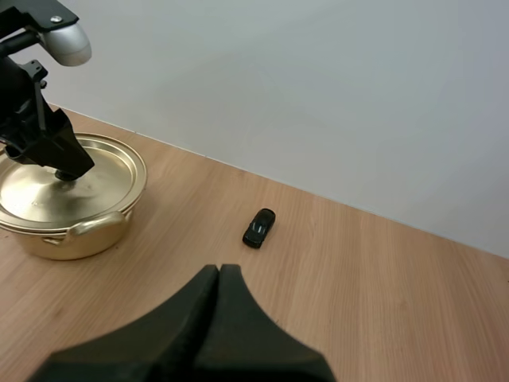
Would pulling the lid at pixel (x=40, y=203) to the right bring it closer to the centre of the photo? yes
Always grabbing the rightmost remaining item in view, which of the car at pixel (x=262, y=223) or the lid at pixel (x=40, y=203) gets picked second? the lid
